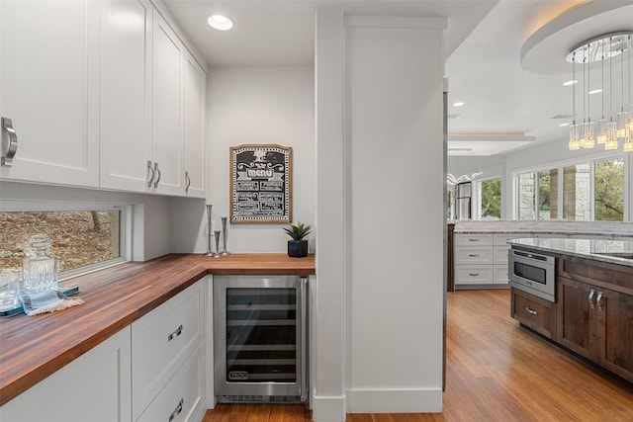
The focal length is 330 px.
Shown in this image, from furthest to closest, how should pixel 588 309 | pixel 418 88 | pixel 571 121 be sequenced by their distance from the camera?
1. pixel 571 121
2. pixel 588 309
3. pixel 418 88

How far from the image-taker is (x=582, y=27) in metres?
2.29

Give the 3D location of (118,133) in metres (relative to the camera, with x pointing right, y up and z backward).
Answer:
(-0.90, 0.35, -1.48)

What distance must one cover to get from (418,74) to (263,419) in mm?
2319

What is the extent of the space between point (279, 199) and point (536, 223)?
16.8ft

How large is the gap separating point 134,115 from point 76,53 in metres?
0.41

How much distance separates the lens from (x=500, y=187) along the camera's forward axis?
786 centimetres

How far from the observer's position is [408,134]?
6.70 ft

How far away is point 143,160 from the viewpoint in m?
1.72

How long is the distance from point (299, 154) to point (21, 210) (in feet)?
5.98

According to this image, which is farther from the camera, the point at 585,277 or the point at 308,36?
the point at 585,277

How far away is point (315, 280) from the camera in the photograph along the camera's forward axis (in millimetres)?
2039

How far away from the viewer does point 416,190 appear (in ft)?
6.73

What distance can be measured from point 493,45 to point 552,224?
14.2ft

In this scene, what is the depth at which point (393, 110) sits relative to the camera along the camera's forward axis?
204cm

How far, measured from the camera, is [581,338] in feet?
8.75

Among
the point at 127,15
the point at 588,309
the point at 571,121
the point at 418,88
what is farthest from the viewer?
the point at 571,121

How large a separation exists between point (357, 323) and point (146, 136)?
1.63 metres

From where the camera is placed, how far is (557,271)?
9.57 feet

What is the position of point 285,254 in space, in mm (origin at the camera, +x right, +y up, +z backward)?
(-260, -364, -2732)

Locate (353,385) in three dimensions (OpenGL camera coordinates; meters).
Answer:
(0.23, -1.10, -2.05)

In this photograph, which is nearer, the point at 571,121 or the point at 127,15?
the point at 127,15

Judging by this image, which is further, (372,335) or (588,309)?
(588,309)
